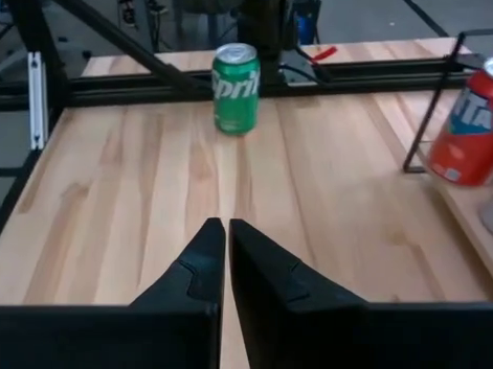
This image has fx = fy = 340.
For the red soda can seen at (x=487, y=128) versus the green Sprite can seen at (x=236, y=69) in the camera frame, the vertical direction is down.
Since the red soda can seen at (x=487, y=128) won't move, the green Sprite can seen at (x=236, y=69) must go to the right in the image to meet it.
